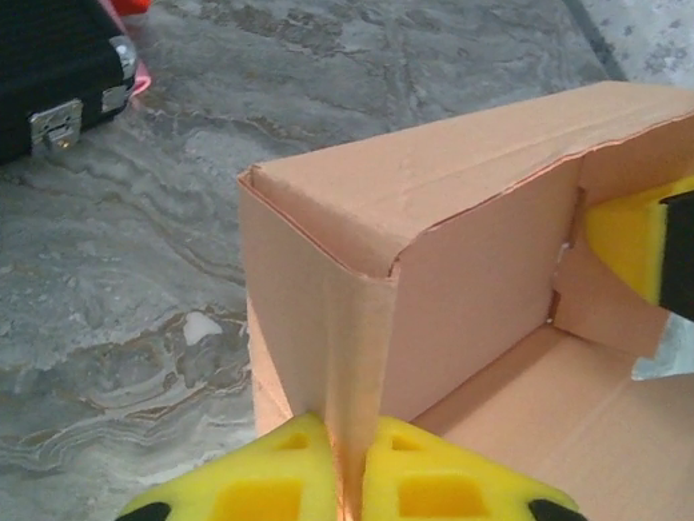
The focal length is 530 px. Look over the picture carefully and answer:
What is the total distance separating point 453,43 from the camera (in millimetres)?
509

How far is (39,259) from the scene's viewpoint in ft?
0.894

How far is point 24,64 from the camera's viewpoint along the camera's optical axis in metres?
0.237

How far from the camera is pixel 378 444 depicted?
80mm

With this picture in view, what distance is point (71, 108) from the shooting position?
0.257 m

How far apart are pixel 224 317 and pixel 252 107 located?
6.08 inches

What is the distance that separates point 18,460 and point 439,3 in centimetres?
51.2

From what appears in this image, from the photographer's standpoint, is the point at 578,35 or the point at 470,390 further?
the point at 578,35

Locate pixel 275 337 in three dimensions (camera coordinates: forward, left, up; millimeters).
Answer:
(104, 14, -15)

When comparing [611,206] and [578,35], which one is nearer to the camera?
[611,206]

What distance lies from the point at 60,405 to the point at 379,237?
245 millimetres

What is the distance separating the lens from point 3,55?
23.3 centimetres

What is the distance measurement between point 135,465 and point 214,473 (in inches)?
8.90

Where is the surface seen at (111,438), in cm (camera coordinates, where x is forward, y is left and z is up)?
(26.2, 11.9, -9.0)

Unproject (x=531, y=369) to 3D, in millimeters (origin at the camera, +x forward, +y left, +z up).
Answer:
(202, -71, -42)

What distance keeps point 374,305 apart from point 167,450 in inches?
9.57

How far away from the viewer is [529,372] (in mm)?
201

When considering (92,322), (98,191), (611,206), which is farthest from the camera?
(98,191)

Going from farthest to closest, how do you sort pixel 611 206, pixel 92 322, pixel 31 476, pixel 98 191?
pixel 98 191 → pixel 92 322 → pixel 31 476 → pixel 611 206

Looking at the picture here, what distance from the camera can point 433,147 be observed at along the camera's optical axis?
112 mm

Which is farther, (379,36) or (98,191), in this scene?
(379,36)

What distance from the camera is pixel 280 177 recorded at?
0.303 ft

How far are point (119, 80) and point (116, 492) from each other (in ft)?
0.686
